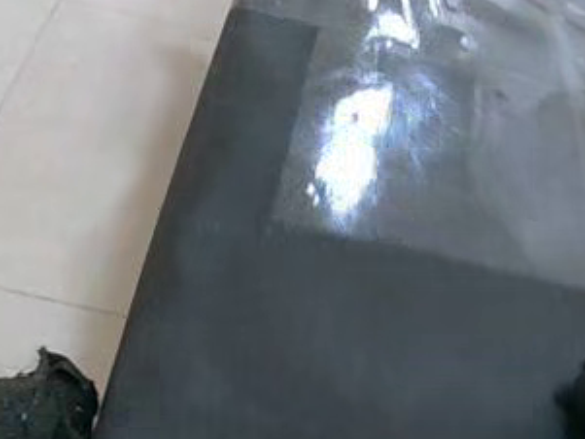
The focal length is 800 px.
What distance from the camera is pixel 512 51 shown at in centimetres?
16.3

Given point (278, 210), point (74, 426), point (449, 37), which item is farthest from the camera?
point (449, 37)

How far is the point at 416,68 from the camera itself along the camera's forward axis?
15.5 centimetres

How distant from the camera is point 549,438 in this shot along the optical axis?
10.7 cm

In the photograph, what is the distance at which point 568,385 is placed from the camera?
0.374 ft

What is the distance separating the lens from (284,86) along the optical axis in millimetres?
145

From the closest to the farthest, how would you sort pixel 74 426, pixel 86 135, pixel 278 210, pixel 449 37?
pixel 74 426 → pixel 278 210 → pixel 449 37 → pixel 86 135

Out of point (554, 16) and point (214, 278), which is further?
point (554, 16)

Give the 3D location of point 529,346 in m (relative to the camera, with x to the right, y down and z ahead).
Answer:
(0.035, 0.019, 0.117)

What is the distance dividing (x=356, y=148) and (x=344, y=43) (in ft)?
0.091

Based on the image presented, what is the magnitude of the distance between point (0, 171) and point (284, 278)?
0.888 m

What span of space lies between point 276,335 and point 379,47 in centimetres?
7.0

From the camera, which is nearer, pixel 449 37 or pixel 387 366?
pixel 387 366

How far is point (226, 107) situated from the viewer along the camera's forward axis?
139 millimetres

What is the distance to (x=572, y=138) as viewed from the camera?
0.488ft

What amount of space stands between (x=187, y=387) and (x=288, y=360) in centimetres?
1.5

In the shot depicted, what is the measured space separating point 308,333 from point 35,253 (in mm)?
828

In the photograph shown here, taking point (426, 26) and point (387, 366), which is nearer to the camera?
point (387, 366)

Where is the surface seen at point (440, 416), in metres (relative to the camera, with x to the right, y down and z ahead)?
(0.020, 0.027, 0.107)

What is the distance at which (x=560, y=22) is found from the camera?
0.173 meters

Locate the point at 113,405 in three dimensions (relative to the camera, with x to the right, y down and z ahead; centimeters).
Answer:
(-2.3, 2.4, 10.1)

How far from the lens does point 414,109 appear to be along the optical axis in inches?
5.79
